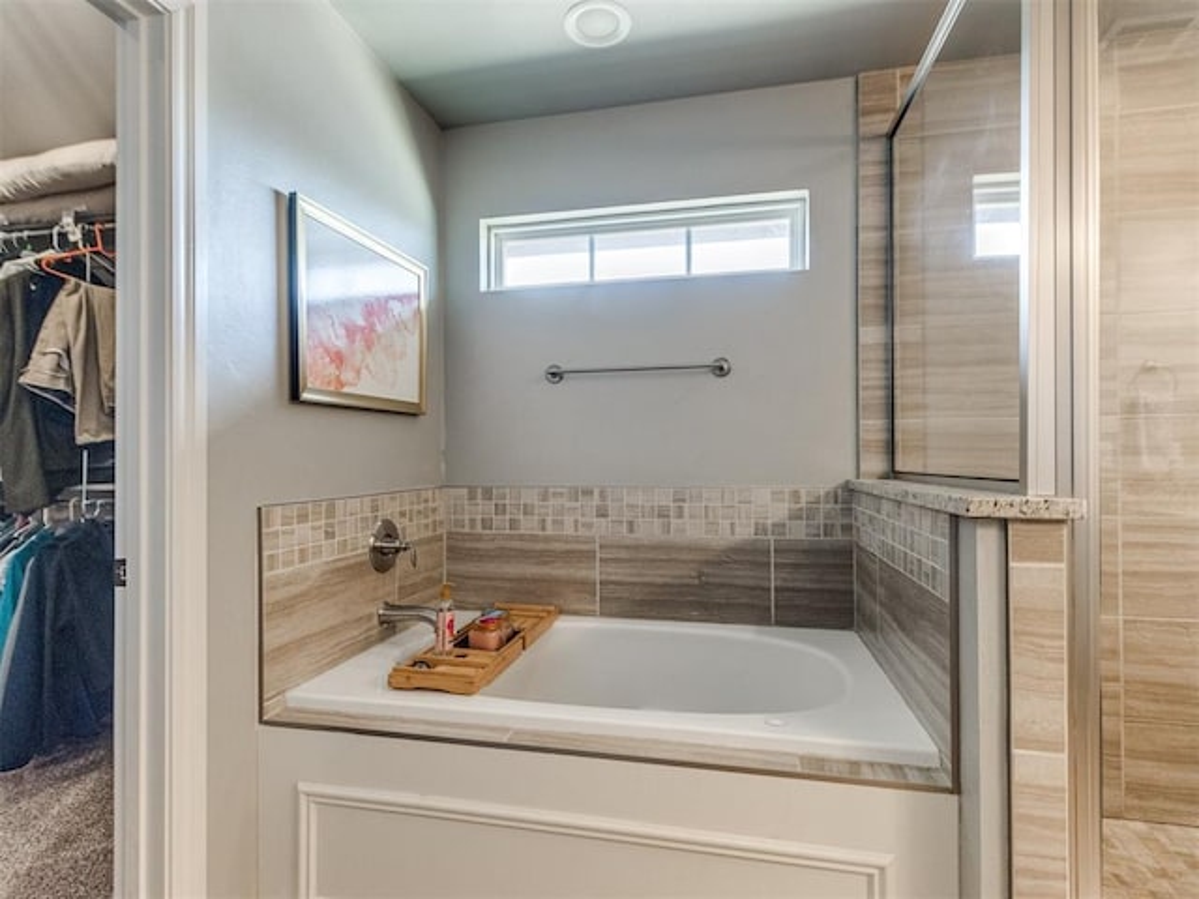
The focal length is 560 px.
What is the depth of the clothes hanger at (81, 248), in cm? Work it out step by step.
Endpoints: (38, 254), (117, 254)
Physical size ≈ 23.6 cm
Size in the image = 117 - 38 = 79 px
Distance = focal length * physical size / size in the image = 560 * 23.6 / 79 = 167.3 cm
